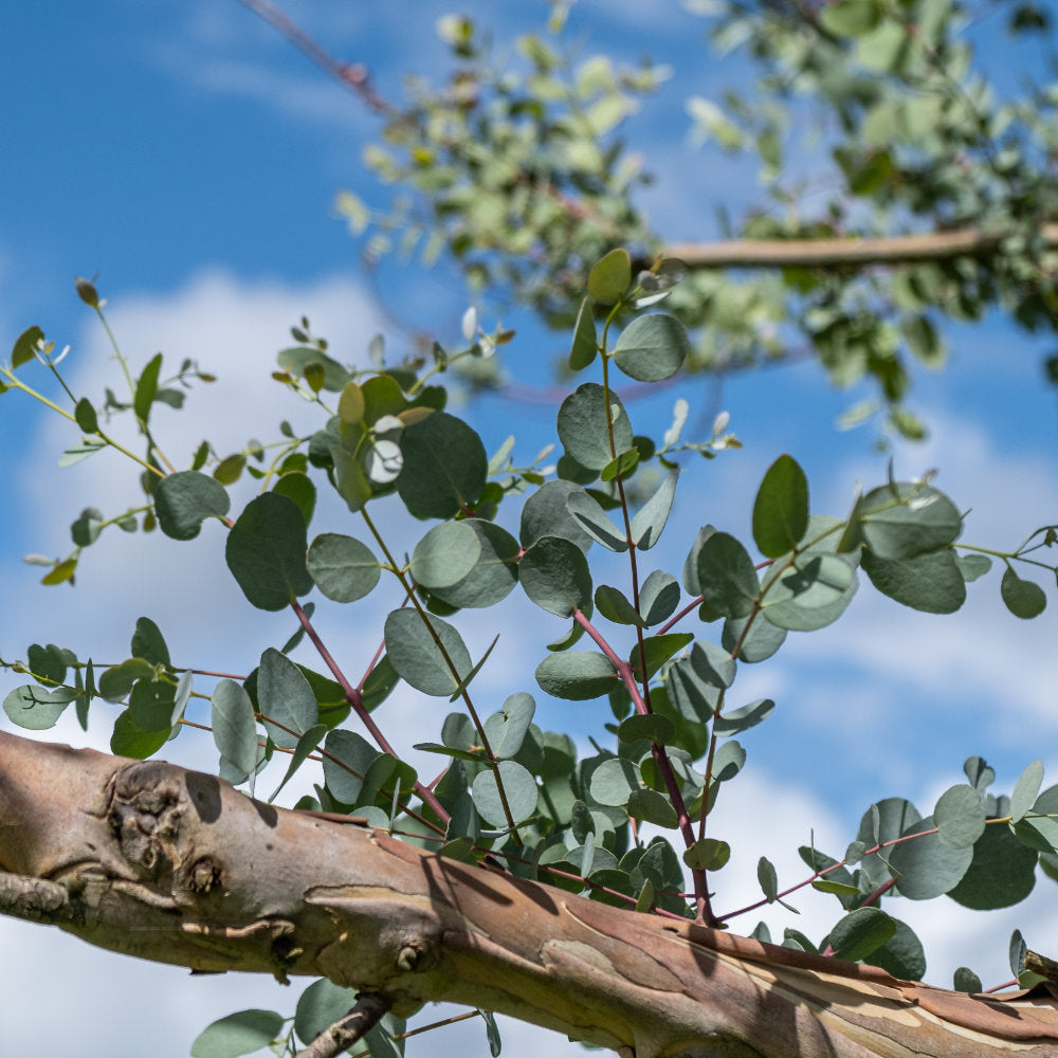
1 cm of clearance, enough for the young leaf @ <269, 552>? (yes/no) no
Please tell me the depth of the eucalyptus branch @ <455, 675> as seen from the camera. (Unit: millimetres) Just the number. 611
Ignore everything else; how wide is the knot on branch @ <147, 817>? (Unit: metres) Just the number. 0.025
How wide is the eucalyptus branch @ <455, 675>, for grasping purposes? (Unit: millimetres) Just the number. 3
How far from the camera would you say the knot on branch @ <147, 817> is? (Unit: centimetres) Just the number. 55.0
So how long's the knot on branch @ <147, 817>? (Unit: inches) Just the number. 1.6
